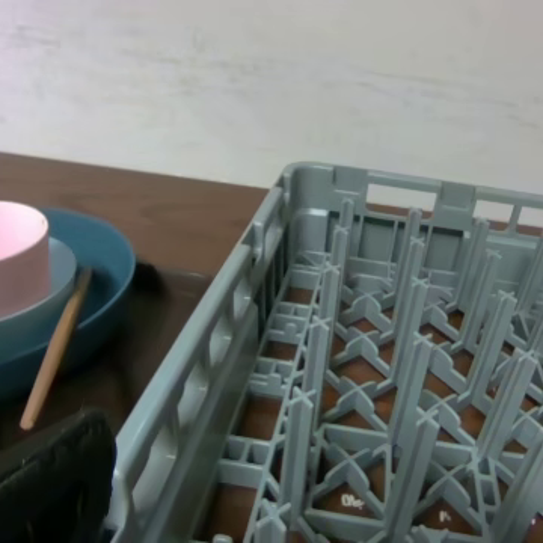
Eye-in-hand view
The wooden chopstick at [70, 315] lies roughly 25 centimeters from the fingertips.
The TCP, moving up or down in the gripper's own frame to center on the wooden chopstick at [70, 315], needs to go 7 centimeters down.
